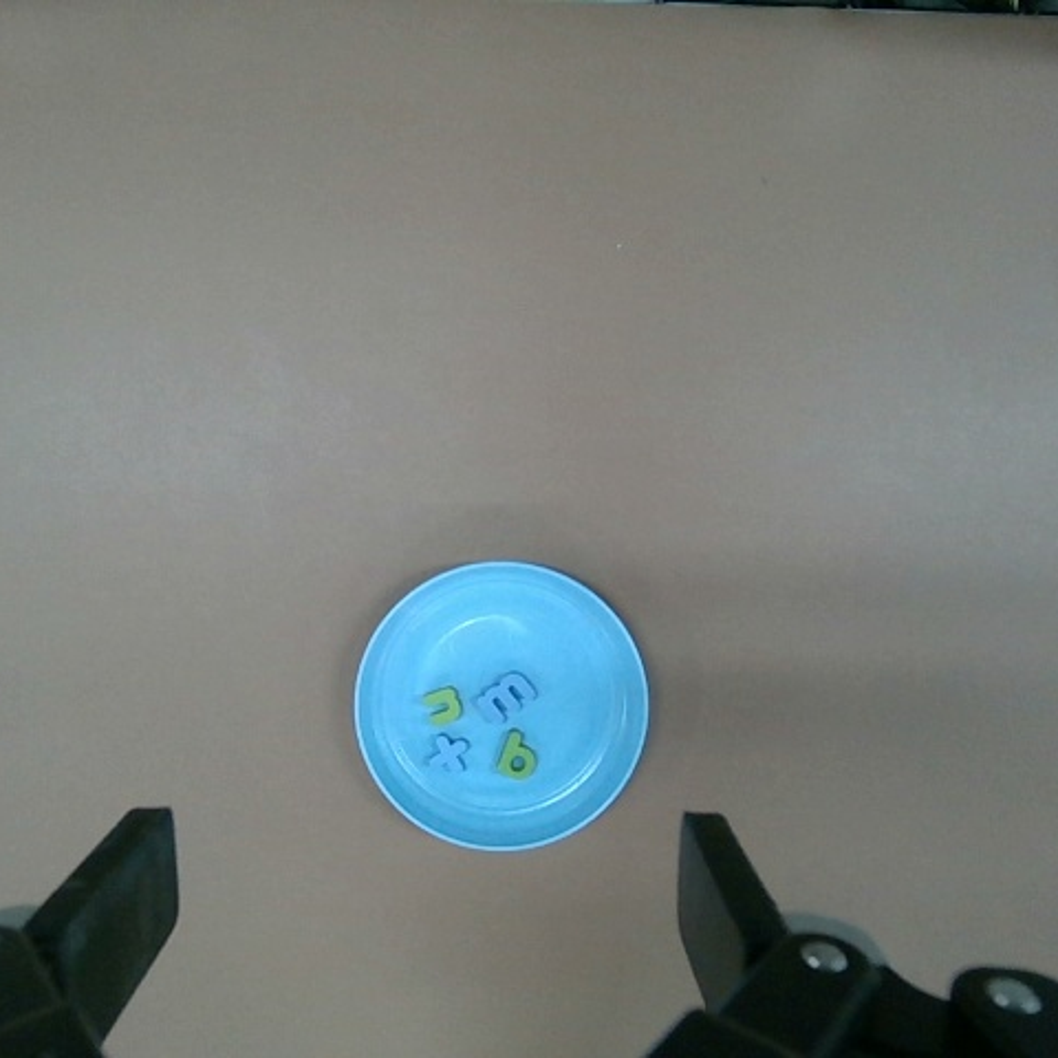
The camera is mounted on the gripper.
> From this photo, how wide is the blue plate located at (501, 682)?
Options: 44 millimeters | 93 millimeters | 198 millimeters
198 millimeters
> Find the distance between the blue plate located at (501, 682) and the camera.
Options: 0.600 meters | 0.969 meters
0.600 meters
